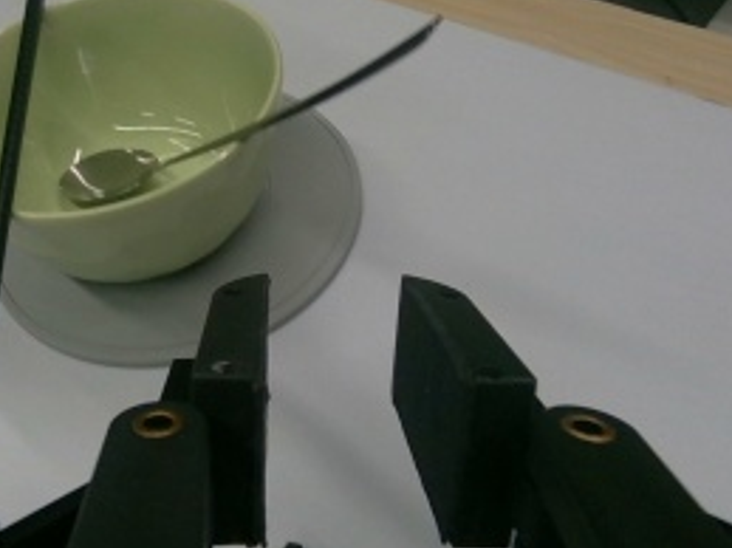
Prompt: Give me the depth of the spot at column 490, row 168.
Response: Approximately 28 centimeters.

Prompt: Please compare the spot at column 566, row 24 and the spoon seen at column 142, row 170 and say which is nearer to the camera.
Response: Closer: the spoon seen at column 142, row 170

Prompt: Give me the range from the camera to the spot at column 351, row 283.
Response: The spot at column 351, row 283 sits about 24 centimeters away.

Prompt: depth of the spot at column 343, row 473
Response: Somewhere near 19 centimeters.

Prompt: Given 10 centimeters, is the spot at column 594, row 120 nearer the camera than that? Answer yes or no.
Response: no

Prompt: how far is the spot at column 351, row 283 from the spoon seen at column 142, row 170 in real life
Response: The distance is about 10 centimeters.

